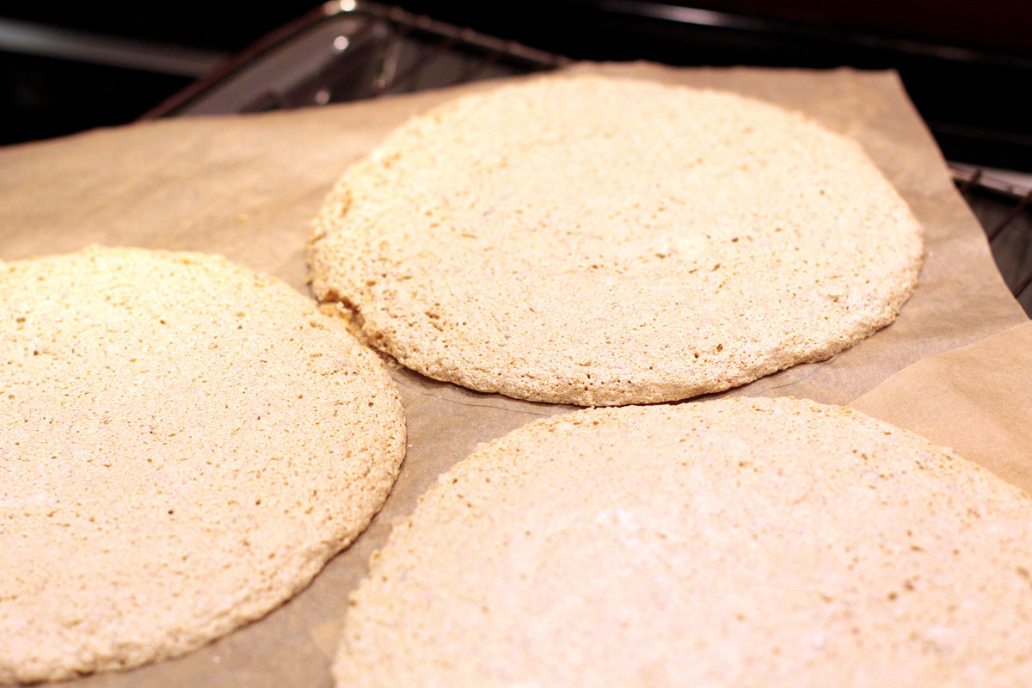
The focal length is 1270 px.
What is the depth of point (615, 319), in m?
0.385
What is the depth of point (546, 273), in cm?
39.9
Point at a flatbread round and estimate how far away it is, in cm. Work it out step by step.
Position in the image: (615, 242)
Endpoints: (314, 242), (920, 242)
Span in pixels = 920 - 314 = 606 px
Actual span: about 19.5 cm
Distance from the camera = focal length * actual span / span in pixels = 1270 * 19.5 / 606 = 40.9 cm
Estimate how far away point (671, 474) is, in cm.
34.4
